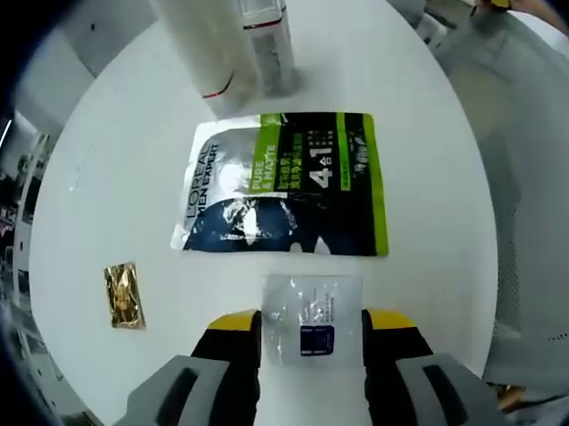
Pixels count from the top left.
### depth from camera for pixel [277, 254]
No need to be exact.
about 14 cm

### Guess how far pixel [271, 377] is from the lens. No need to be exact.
about 11 cm

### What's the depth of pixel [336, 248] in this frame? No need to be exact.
about 13 cm

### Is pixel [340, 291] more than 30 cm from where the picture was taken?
no

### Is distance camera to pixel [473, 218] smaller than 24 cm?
yes

